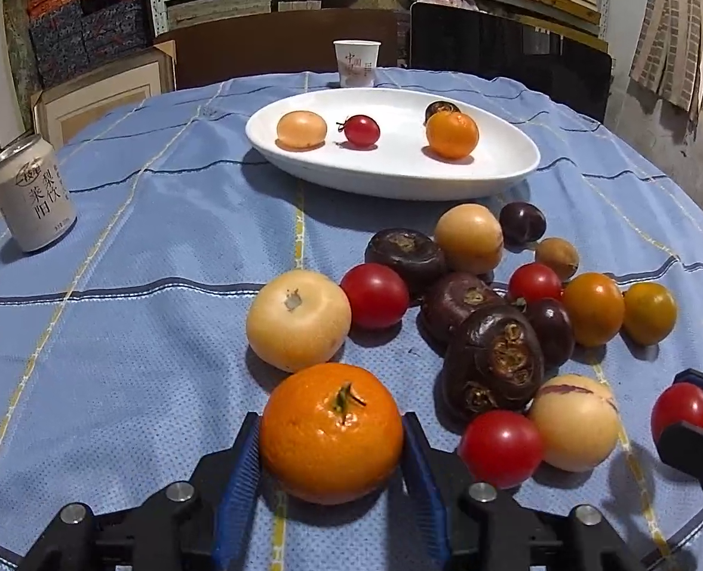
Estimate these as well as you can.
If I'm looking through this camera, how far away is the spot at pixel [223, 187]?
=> 27.3 centimeters
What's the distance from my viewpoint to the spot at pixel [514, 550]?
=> 5.3 centimeters
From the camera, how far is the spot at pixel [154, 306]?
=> 18.0 centimeters
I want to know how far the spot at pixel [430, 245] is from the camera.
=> 18.9 centimeters
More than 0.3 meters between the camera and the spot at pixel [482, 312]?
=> Nope
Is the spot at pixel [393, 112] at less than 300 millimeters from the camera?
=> Nope
